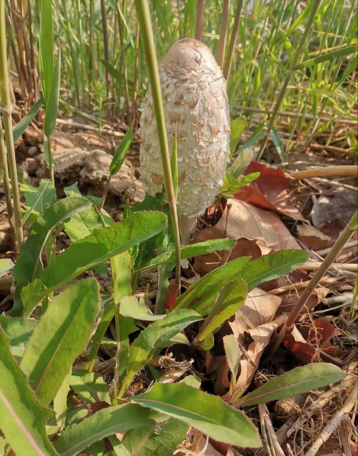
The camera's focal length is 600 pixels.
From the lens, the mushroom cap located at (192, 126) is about 350 millimeters away.
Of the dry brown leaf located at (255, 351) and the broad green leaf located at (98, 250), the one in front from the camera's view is the broad green leaf.
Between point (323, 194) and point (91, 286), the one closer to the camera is point (91, 286).
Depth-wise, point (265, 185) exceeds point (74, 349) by 217 millimeters.
